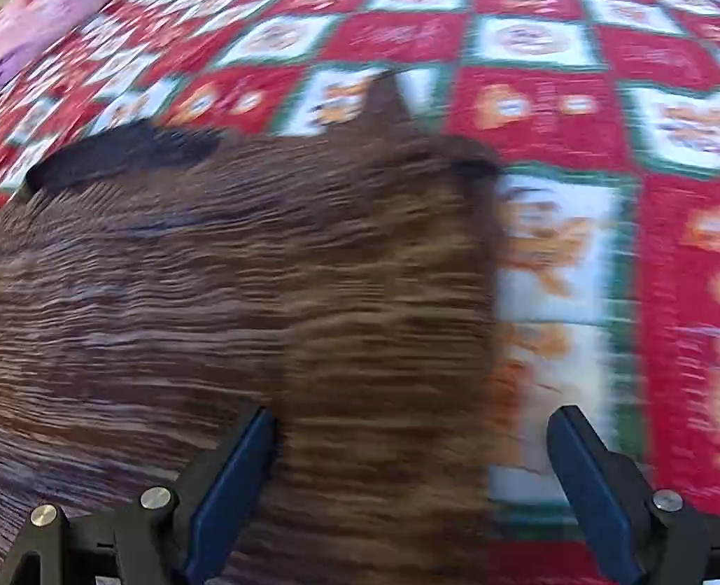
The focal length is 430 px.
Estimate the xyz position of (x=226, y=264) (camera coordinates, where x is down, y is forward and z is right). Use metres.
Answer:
(-0.010, 0.151, -0.049)

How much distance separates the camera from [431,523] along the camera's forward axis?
9.2 cm

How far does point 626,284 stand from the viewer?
12.6 cm

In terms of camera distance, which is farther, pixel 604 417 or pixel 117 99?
pixel 117 99

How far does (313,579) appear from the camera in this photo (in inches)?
3.49

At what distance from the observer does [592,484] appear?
74mm

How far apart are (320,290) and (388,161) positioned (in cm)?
5.3

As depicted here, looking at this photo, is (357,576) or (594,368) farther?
(594,368)

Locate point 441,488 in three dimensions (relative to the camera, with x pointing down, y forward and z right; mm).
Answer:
(48, 96, 19)

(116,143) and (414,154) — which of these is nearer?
(414,154)

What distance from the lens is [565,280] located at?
13.3 centimetres

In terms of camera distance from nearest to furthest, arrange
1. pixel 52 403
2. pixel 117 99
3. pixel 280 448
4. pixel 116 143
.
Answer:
pixel 280 448 → pixel 52 403 → pixel 116 143 → pixel 117 99

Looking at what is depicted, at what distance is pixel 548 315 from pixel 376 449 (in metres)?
0.069

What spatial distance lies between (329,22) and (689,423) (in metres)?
0.346

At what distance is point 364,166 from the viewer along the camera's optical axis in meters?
0.153

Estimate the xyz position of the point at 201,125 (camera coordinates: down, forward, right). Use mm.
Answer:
(-101, 237, -99)

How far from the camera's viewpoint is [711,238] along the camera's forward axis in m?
0.126

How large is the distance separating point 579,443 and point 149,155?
0.233 m

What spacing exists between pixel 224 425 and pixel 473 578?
80 mm

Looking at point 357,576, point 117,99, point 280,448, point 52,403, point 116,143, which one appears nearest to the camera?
point 357,576

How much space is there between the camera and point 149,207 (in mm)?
182

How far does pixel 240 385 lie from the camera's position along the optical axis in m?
0.124

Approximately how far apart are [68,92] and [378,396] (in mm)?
575
